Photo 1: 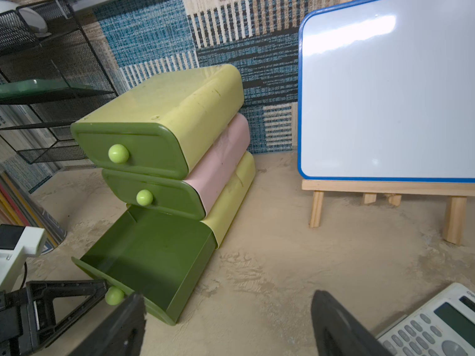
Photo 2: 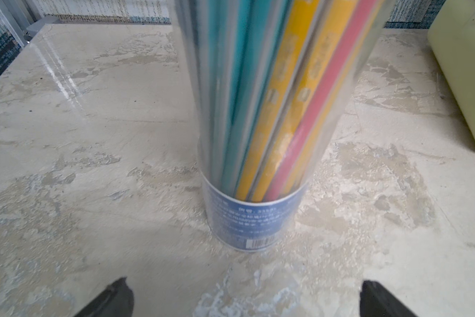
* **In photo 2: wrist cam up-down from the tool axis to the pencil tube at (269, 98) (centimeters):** 7.1 up
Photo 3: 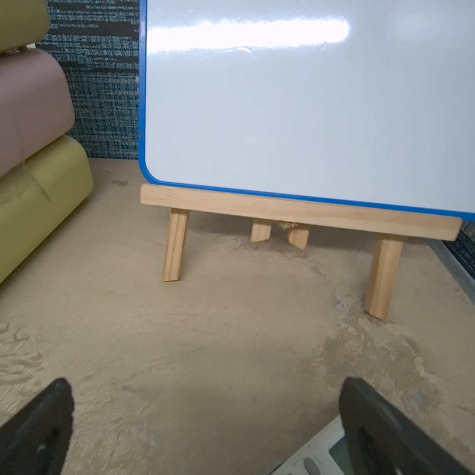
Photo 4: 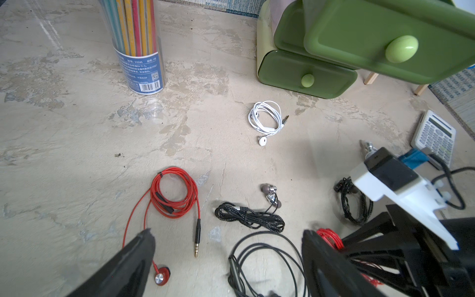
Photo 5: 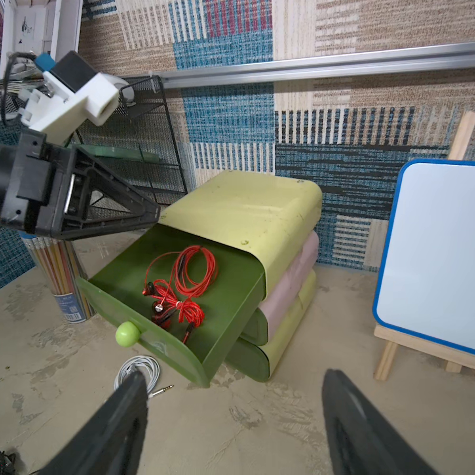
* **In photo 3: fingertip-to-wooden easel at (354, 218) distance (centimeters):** 16.2
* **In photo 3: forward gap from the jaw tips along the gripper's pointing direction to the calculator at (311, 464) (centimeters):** 2.4
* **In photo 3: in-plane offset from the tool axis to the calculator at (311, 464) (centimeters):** 5.6 to the right; 8.7 down
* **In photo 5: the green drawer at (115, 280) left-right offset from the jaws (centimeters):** 16.6 to the left
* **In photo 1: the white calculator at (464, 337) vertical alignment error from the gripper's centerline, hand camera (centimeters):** 13.9 down
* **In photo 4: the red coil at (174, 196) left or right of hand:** left
